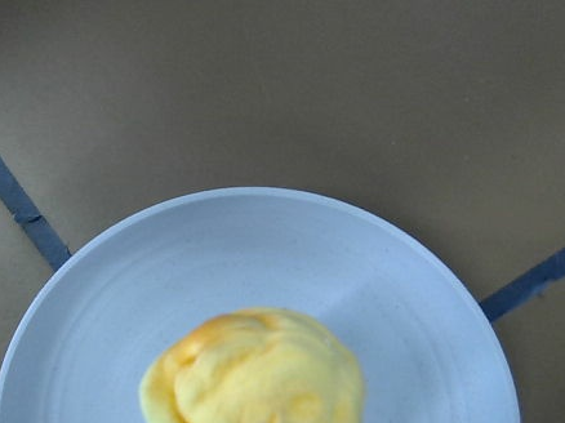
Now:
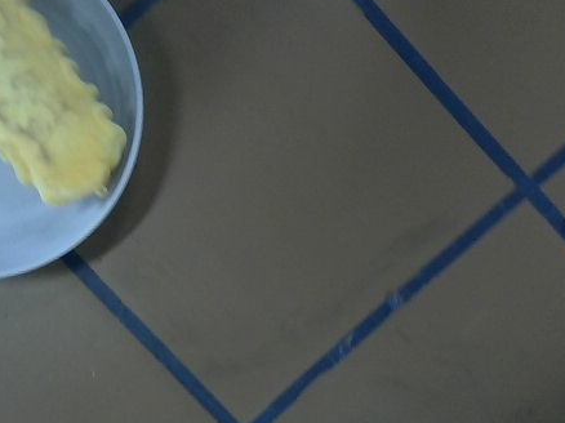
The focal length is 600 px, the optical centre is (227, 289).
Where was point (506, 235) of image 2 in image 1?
out of view
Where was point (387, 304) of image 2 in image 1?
out of view
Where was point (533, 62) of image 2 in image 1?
out of view
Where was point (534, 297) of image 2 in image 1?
out of view
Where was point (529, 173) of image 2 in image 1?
out of view
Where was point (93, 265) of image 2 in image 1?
out of view
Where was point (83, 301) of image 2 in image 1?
out of view
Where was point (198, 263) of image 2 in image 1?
out of view
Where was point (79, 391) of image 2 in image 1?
out of view
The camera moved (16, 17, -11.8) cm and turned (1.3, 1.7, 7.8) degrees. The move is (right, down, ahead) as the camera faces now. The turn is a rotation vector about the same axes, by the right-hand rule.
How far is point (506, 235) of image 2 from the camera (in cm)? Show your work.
In image 1: out of view, so can't triangulate
Depth ≈ 37.4 cm
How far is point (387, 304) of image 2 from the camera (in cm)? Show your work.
In image 1: out of view, so can't triangulate
Depth ≈ 37.8 cm
